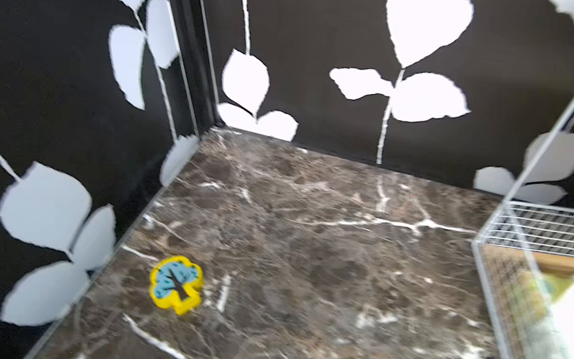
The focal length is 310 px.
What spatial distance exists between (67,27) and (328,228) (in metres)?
0.319

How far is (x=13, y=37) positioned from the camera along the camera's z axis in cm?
28.0

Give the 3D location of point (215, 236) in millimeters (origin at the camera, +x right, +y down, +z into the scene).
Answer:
(-83, 65, 389)

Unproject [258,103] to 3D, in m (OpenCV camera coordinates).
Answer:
(-0.041, -0.112, 0.521)

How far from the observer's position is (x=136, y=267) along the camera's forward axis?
1.179 feet

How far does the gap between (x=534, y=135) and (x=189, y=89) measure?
50.8 centimetres

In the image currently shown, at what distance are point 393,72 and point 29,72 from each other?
0.381 meters

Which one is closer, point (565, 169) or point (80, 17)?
point (80, 17)

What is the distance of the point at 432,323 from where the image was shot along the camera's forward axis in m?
0.311

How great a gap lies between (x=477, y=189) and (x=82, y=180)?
0.541 m

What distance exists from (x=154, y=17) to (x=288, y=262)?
320mm

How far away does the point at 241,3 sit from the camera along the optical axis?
0.434 m

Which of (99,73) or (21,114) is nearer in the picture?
(21,114)

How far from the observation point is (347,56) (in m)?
0.428

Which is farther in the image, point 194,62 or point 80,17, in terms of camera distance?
point 194,62

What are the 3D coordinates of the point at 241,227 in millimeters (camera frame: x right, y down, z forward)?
(-53, 57, 398)

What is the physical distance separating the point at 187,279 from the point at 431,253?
0.286 metres

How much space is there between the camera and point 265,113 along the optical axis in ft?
1.740

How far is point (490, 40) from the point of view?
357mm

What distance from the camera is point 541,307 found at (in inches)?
9.80

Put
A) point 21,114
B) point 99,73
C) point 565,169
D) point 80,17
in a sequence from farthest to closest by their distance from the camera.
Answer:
point 565,169
point 99,73
point 80,17
point 21,114

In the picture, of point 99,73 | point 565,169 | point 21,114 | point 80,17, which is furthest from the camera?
point 565,169

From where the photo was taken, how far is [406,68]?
41.1 centimetres
